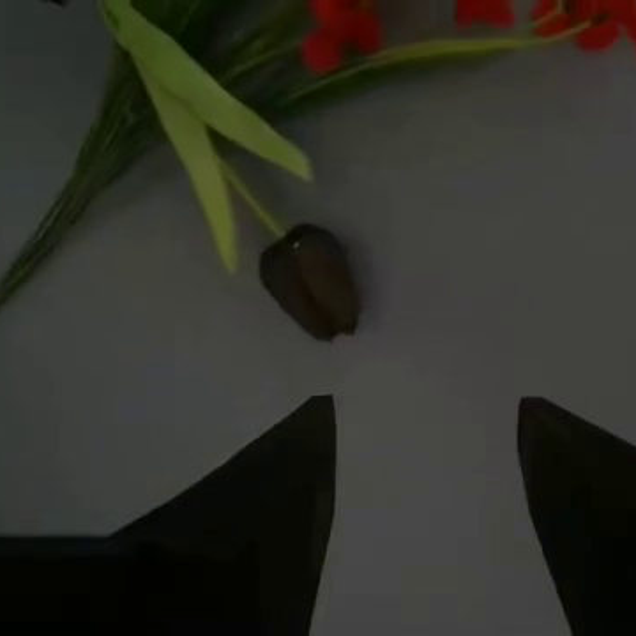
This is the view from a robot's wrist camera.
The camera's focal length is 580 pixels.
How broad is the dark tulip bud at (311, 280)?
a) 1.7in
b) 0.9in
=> a)
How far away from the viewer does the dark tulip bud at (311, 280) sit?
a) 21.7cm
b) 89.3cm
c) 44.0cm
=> a)
